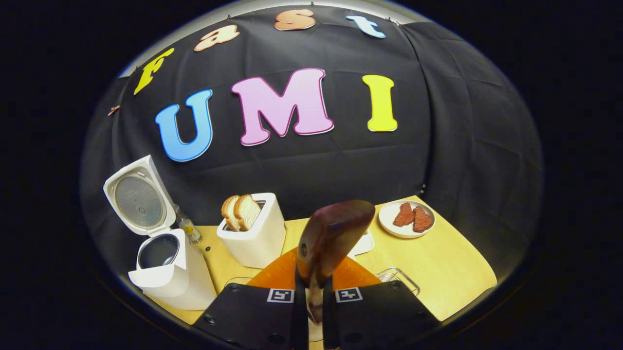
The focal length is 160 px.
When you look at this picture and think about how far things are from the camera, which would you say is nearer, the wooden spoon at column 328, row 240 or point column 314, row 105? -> wooden spoon at column 328, row 240
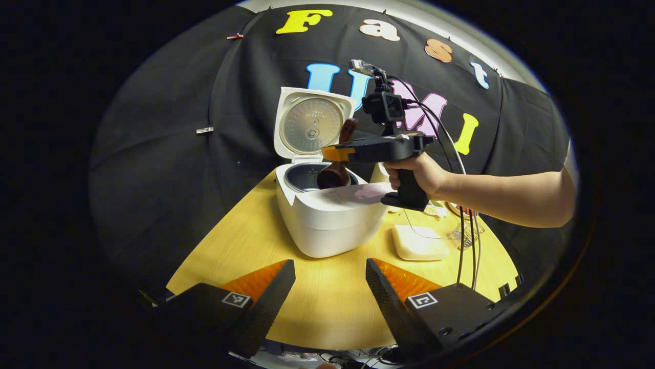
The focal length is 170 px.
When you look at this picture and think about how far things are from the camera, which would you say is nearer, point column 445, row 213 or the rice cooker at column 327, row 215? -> rice cooker at column 327, row 215
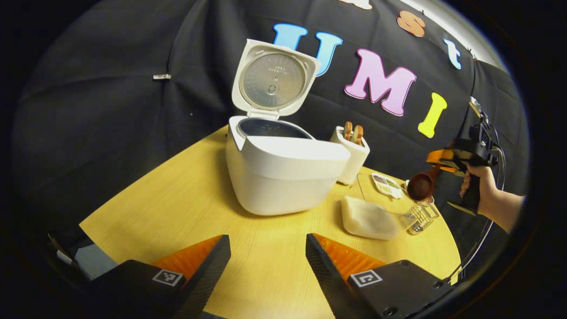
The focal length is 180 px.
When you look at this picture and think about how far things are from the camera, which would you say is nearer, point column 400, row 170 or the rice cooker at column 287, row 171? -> rice cooker at column 287, row 171
